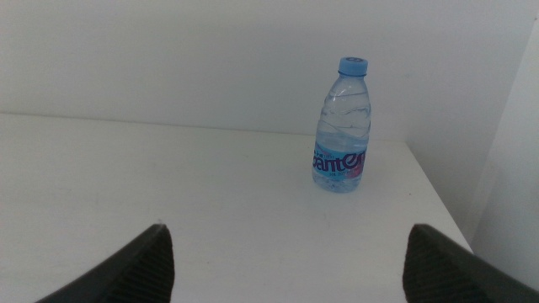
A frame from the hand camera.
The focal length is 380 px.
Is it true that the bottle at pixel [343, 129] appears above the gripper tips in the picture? Yes.
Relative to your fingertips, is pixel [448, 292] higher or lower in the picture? Lower.
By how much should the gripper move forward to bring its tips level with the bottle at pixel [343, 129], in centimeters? 32.9 centimeters.
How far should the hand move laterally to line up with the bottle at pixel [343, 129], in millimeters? Right 79 millimeters.
